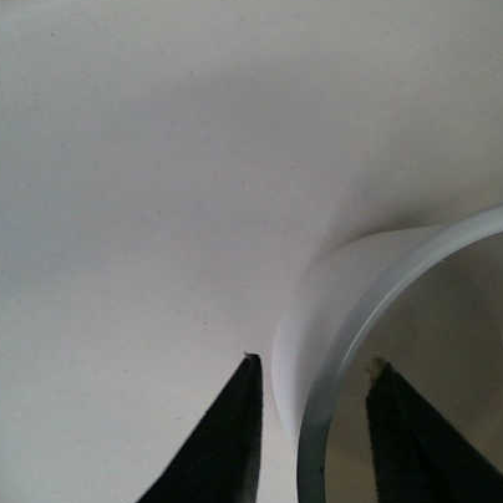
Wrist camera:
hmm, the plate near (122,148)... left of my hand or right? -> For the plate near (122,148), it's left.
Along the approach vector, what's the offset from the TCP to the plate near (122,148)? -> 9 centimetres ahead.
